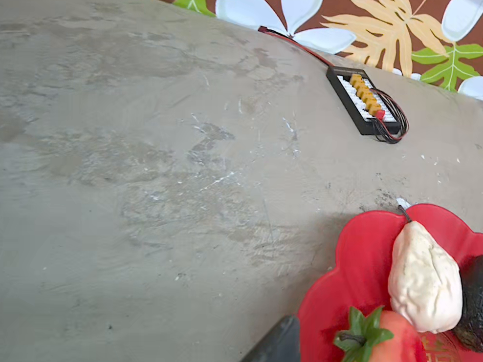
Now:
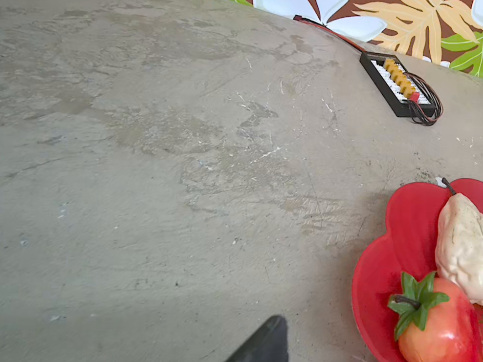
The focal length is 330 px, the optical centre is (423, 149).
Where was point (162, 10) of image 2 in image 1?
[112, 22]
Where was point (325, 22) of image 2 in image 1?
[292, 33]
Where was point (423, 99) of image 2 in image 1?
[389, 117]
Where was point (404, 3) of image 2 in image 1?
[374, 16]
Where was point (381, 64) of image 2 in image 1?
[347, 80]
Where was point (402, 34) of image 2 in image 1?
[372, 47]
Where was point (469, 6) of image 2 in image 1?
[439, 20]
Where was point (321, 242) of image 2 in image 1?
[272, 273]
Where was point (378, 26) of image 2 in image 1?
[347, 38]
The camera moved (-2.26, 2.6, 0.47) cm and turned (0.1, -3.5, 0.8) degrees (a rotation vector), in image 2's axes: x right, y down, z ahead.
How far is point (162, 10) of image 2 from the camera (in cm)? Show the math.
Match in image 1: (112, 22)
Lens distortion: small, but non-square pixels can throw off triangulation
Estimated depth ≈ 41.2 cm
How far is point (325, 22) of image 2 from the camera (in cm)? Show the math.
Match in image 1: (292, 33)
Lens distortion: small, but non-square pixels can throw off triangulation
Estimated depth ≈ 60.4 cm
